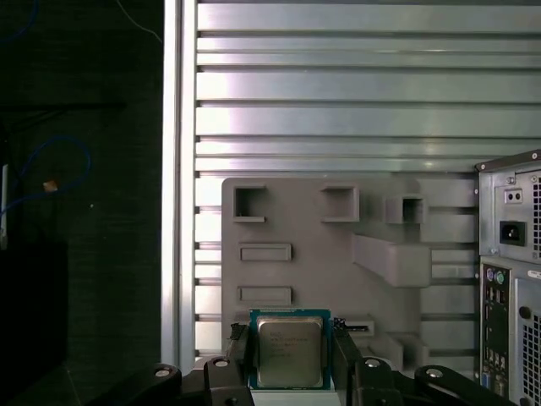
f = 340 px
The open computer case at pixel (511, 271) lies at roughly 12.4 in from the camera.
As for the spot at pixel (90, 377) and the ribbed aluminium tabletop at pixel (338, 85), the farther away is the spot at pixel (90, 377).
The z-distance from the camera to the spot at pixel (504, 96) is 14.9 in.
